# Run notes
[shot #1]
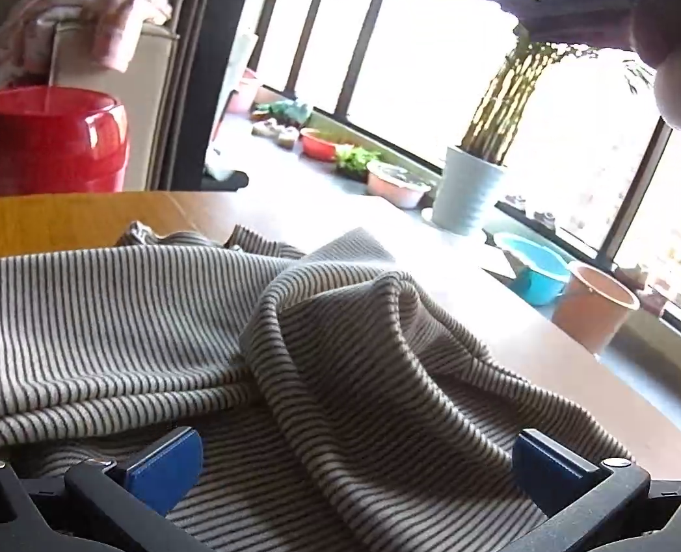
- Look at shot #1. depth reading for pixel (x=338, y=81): 327 cm
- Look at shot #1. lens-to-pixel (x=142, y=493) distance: 10 cm
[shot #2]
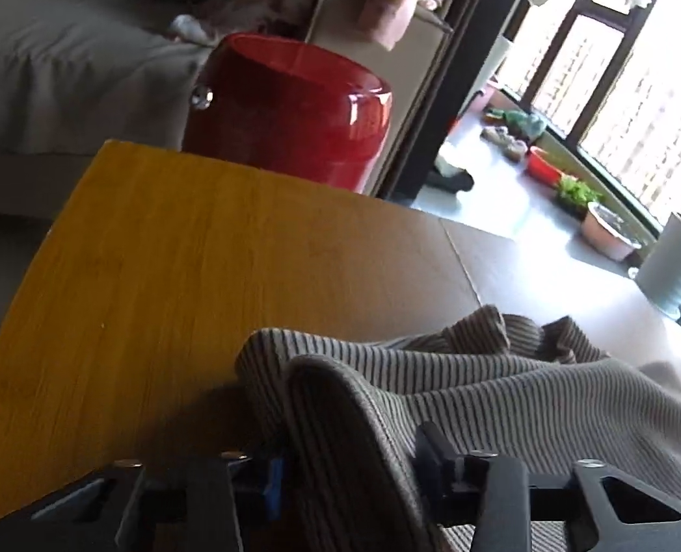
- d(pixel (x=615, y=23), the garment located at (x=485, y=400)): 336 cm
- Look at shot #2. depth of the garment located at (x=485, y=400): 18 cm
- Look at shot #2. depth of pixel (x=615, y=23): 250 cm
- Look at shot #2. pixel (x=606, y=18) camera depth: 257 cm
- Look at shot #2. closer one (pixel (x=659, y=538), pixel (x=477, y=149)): pixel (x=659, y=538)
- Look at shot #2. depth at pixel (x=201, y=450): 17 cm
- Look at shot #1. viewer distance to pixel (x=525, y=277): 178 cm
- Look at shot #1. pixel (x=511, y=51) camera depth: 191 cm
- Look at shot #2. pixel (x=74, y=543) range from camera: 6 cm
